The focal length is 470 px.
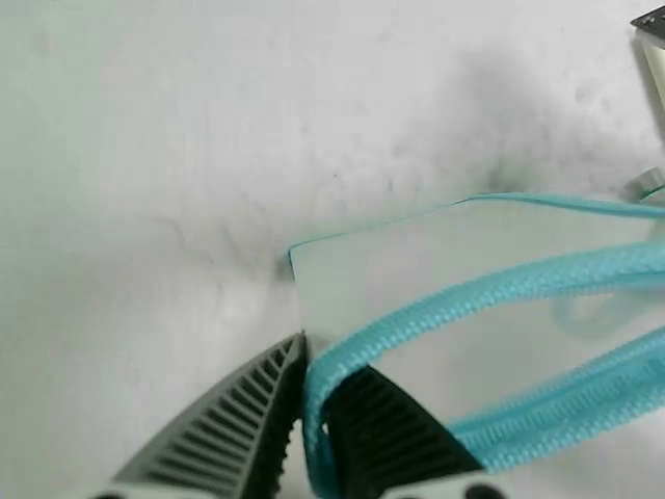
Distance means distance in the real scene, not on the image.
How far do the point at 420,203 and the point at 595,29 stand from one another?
0.171 m

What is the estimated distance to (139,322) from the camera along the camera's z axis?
0.305 metres

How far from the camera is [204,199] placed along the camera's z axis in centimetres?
31.7

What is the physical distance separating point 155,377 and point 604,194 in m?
0.307

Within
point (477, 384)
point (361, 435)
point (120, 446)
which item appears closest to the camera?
point (361, 435)

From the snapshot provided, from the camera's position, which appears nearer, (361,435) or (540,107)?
(361,435)

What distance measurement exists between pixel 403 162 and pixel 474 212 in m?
0.069

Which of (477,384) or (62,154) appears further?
(62,154)

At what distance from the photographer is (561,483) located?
255mm

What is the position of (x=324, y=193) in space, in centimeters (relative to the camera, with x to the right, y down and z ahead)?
(-0.6, -3.8, 31.2)

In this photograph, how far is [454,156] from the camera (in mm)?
310

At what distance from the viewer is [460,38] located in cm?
32.5

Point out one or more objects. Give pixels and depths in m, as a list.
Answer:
- blue zipper (469, 296): 0.102 m

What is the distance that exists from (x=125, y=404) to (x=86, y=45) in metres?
0.256

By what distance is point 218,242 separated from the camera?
0.311 m

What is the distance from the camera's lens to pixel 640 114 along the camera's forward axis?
306 mm

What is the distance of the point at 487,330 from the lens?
0.202 metres

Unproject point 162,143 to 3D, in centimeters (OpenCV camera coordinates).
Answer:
(-11.8, -7.4, 32.6)
